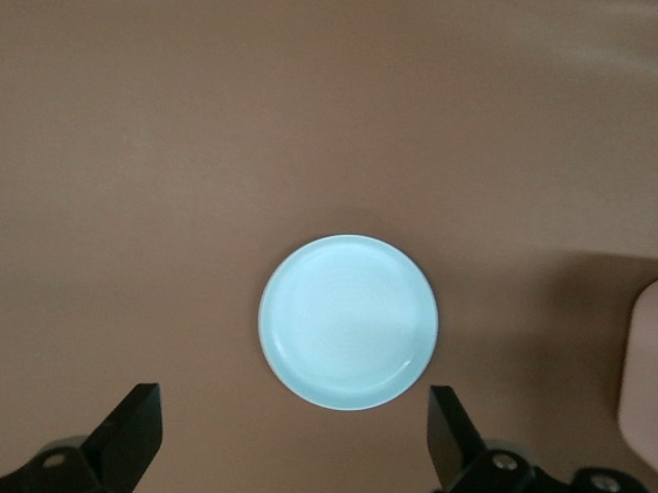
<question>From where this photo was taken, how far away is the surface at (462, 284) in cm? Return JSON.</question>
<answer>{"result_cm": 49.4}</answer>
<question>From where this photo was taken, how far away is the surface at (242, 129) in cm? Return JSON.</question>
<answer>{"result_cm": 49.0}</answer>
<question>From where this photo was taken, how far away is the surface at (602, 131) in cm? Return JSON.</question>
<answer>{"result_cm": 48.6}</answer>
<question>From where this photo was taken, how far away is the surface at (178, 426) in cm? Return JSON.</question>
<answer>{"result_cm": 50.4}</answer>
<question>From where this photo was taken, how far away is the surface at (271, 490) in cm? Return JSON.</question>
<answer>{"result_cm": 50.5}</answer>
